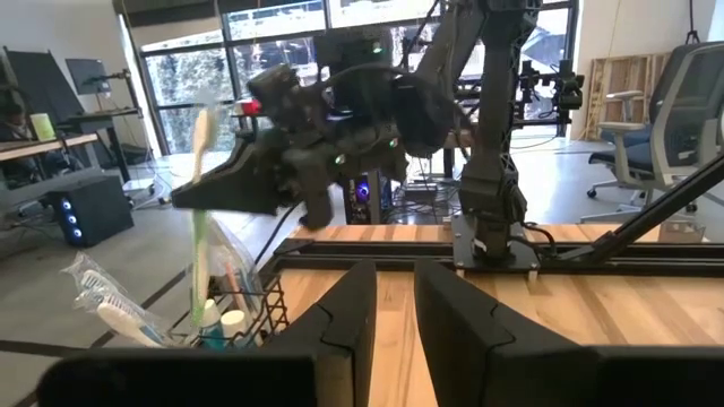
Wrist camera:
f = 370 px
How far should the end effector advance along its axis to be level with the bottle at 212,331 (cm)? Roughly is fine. 20 cm
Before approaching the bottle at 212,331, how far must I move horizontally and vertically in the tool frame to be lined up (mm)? left: 162 mm; down: 184 mm
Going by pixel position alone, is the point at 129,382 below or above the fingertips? below
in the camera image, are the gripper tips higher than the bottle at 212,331 yes
